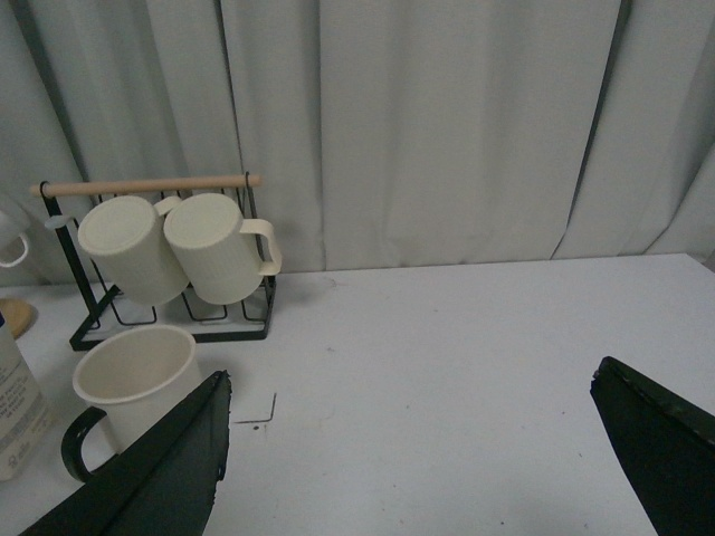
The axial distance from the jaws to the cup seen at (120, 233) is 307 mm.
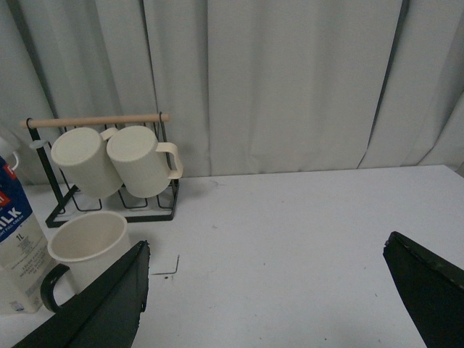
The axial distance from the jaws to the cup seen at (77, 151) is 309 mm.
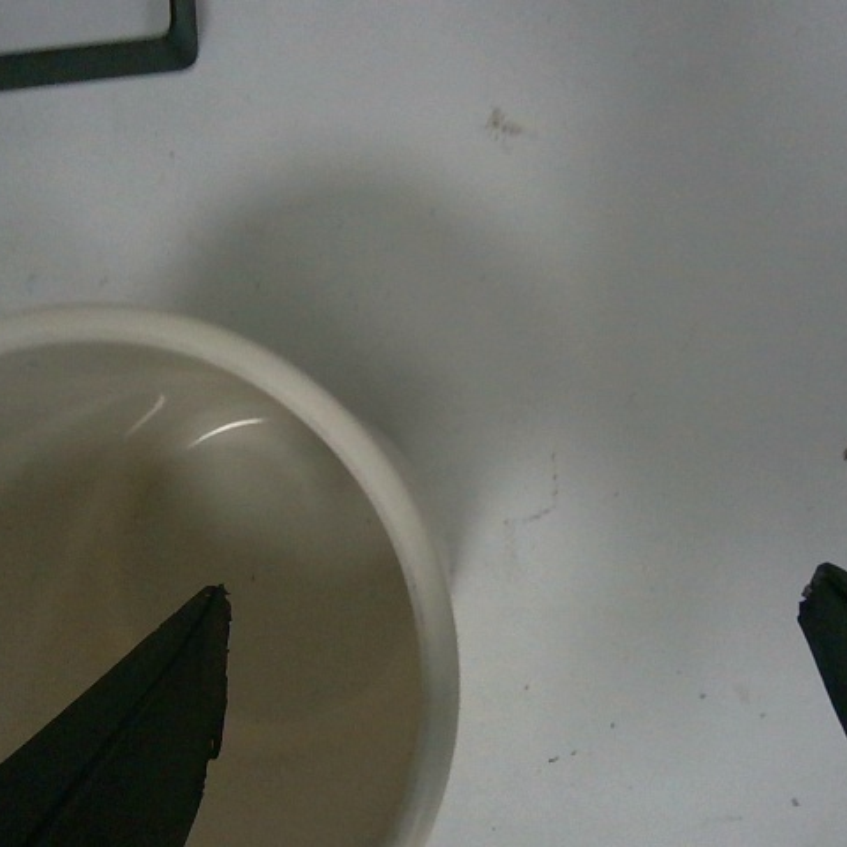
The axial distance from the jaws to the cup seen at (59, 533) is 45 mm.
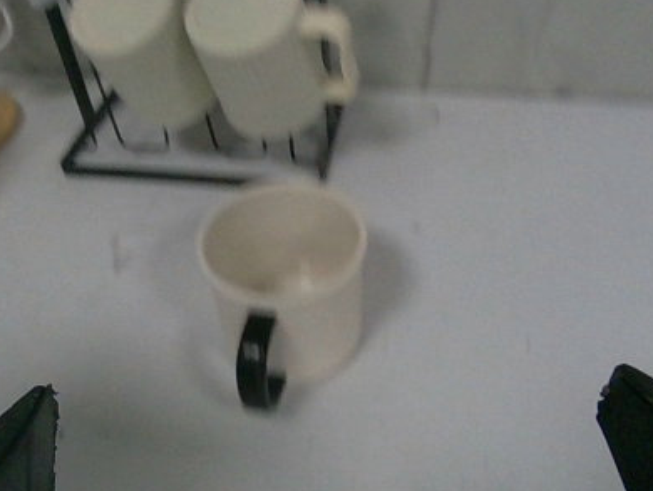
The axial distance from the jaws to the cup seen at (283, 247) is 311 mm.
